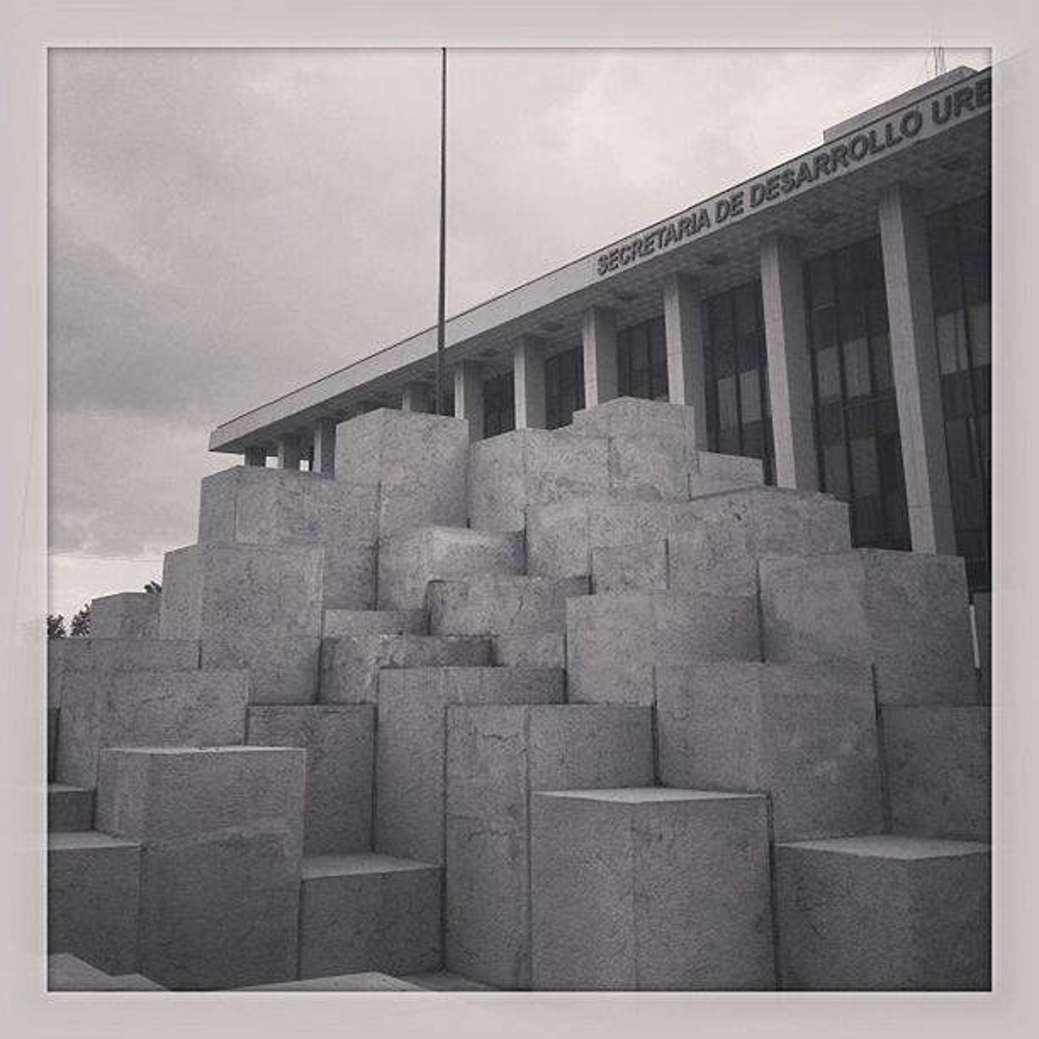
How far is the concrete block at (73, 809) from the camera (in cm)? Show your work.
Opposite edges: (67, 785), (67, 834)
Real size ≈ 29.2 cm
Size in pixels = 834 - 785 = 49 px
Focal length ≈ 1070 px
Depth = focal length * real size / size in pixels = 1070 * 29.2 / 49 = 637.6 cm
